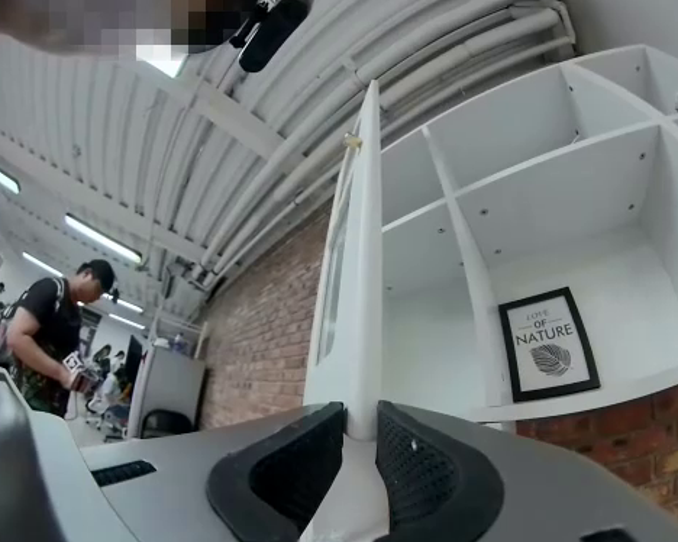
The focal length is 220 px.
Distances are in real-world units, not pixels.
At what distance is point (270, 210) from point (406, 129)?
3.435 ft

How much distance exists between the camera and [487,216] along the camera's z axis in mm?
332

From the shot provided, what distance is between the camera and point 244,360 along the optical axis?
1.348 m

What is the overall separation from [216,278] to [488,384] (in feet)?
9.154

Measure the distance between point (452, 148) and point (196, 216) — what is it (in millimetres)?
2557

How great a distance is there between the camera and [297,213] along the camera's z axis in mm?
1638

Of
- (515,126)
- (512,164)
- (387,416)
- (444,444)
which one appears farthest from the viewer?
(512,164)

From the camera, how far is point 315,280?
1.119 m

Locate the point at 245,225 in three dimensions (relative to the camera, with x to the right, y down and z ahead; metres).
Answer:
(-0.774, -0.386, 1.768)

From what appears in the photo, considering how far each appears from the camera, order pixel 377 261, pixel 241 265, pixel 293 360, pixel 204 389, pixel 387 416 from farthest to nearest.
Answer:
pixel 241 265, pixel 204 389, pixel 293 360, pixel 377 261, pixel 387 416

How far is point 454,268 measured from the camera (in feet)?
1.501

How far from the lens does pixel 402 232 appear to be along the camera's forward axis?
40.4 cm

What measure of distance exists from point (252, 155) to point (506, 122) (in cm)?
170.6

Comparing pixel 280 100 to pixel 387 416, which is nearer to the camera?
pixel 387 416

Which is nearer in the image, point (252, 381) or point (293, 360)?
point (293, 360)

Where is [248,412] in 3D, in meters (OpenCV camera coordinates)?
(-0.522, 0.773, 1.040)

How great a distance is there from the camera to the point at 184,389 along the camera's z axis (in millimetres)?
1602

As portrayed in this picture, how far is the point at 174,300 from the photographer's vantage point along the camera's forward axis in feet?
11.200

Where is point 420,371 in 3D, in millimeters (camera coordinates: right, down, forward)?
(185, 227, 444)

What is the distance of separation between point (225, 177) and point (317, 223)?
3.547ft

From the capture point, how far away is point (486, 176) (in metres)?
0.540

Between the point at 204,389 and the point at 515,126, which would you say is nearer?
the point at 515,126

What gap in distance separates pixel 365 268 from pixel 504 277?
0.432 meters
